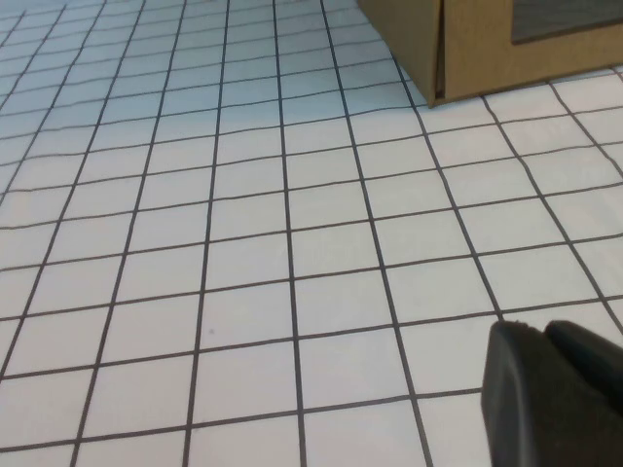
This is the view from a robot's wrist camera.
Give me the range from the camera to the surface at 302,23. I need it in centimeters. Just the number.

53.4

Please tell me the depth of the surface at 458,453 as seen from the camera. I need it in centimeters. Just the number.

22.5

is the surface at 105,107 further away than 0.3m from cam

Yes.

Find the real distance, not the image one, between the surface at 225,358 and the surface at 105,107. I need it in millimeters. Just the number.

275

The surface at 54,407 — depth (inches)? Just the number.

10.4

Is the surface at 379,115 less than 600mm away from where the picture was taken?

Yes.

